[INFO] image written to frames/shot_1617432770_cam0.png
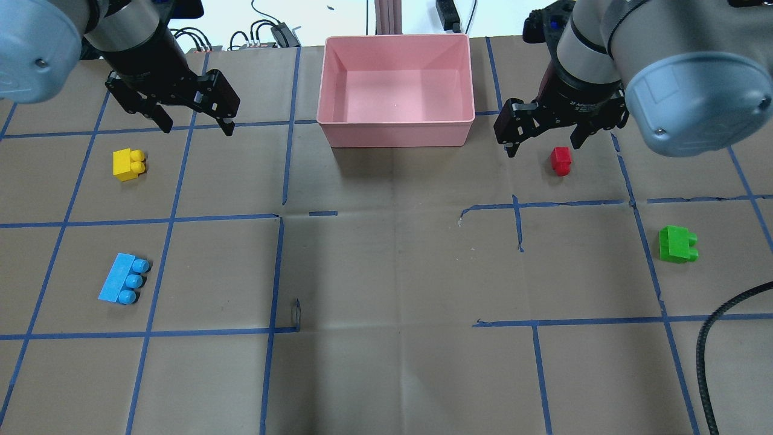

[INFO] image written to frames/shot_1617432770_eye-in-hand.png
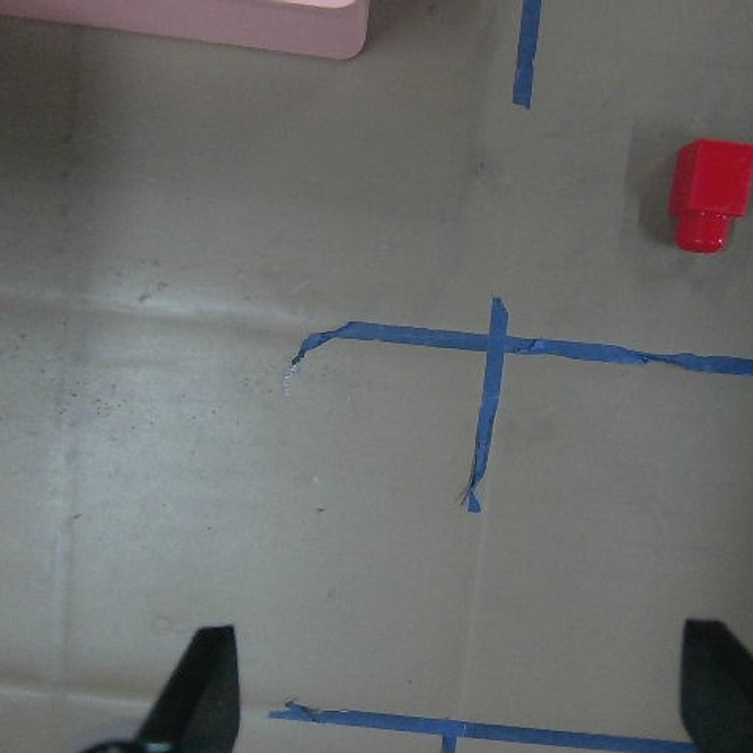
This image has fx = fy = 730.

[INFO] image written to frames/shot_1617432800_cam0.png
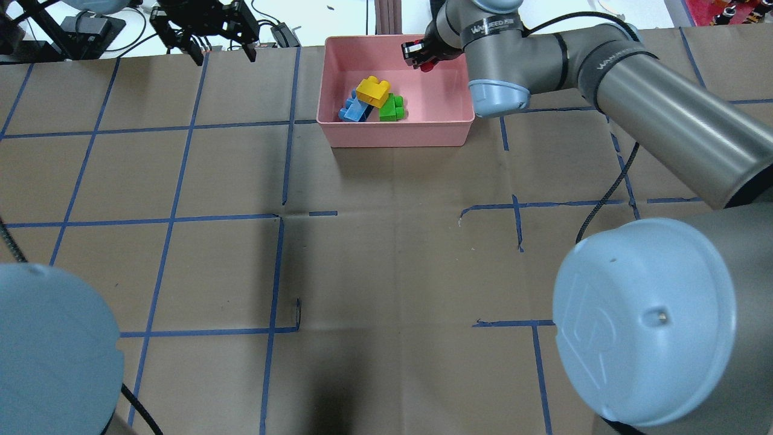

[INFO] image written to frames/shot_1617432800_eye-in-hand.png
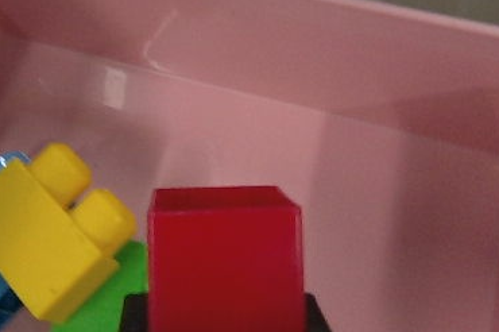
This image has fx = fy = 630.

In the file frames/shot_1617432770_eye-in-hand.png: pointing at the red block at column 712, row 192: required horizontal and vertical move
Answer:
15.1 centimeters to the right; 12.9 centimeters up
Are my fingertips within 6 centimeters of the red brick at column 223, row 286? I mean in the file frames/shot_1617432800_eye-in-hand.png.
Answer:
yes
